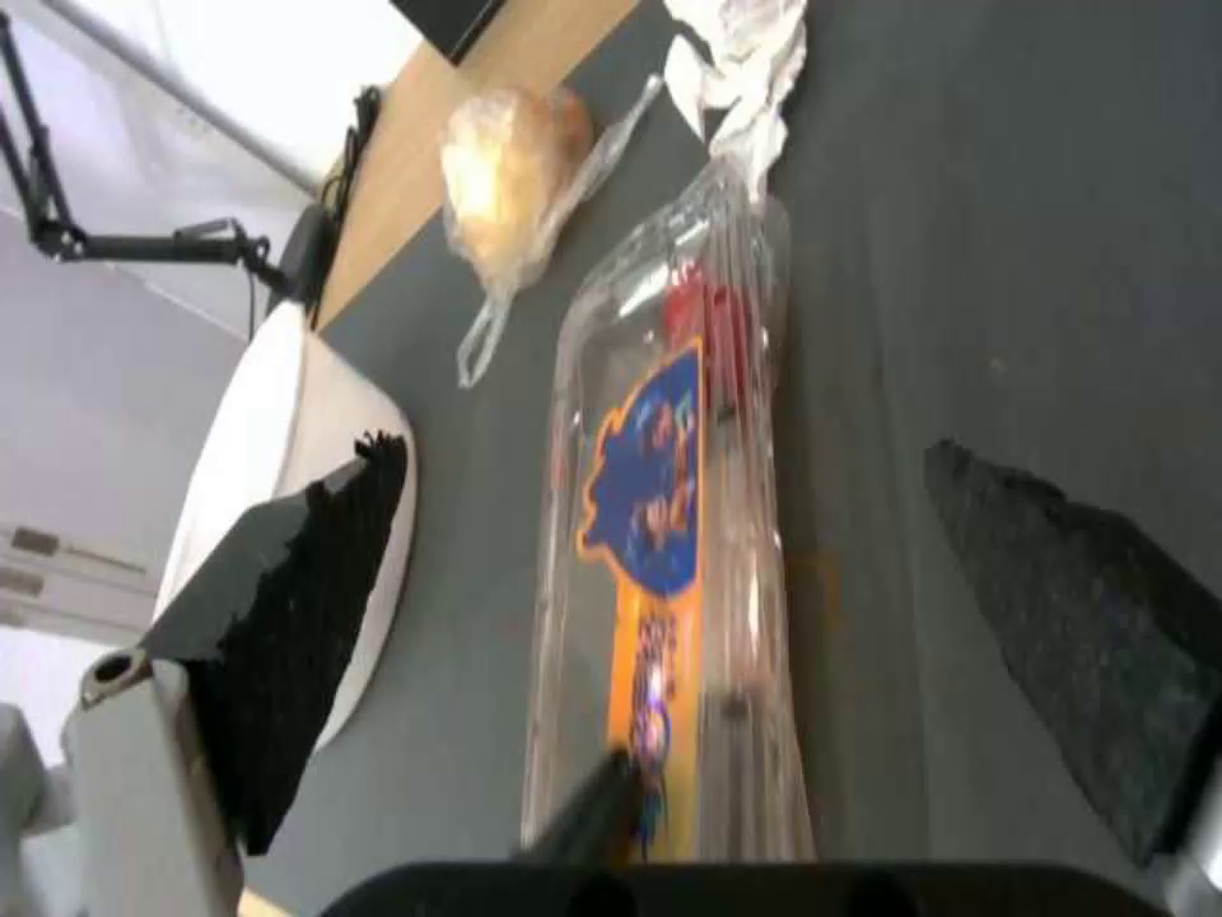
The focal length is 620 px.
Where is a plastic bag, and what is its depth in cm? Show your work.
Location: (511, 144)
Edges: (441, 156), (559, 231)
Size in the image = sqrt((559 - 441)**2 + (231 - 156)**2) = 140 px
Actual size ~ 7.6 cm
Distance = focal length * actual size / size in the image = 620 * 7.6 / 140 = 33.7 cm
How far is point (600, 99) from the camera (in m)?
0.363
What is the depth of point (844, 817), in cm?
17.0
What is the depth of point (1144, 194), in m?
0.158
